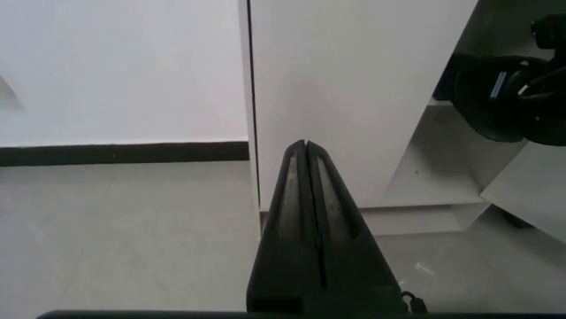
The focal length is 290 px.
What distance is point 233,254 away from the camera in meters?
0.61

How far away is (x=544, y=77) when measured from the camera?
0.33 metres

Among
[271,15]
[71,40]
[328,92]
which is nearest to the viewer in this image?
[271,15]

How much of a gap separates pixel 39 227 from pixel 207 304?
0.43m

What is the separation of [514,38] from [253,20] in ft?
1.60

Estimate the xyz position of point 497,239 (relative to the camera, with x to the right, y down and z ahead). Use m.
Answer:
(0.496, 0.181, 0.658)

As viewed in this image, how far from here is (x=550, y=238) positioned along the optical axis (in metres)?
0.66

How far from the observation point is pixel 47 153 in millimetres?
695

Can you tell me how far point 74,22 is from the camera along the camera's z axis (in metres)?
0.51

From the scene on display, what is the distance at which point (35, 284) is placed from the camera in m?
0.56

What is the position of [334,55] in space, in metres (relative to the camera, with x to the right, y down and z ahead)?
(0.057, -0.115, 0.314)

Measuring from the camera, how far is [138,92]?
612 mm

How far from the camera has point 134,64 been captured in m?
0.57

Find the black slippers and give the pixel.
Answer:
[495,89]

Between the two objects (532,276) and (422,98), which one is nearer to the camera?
(422,98)

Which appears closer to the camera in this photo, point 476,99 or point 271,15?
point 271,15

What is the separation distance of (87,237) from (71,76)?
0.34 metres

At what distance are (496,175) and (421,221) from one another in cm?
19.0
